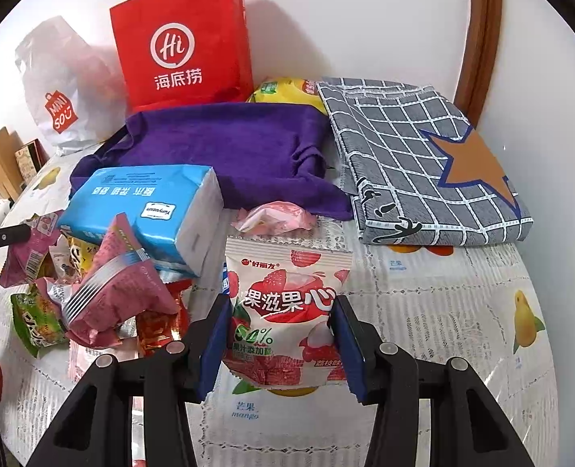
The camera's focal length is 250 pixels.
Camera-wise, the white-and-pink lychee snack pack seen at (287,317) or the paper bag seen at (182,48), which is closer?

the white-and-pink lychee snack pack

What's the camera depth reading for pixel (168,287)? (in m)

around 0.175 meters

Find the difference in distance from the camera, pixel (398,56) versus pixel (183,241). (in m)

around 0.212 meters

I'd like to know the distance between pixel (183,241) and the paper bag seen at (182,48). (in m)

around 0.339 meters

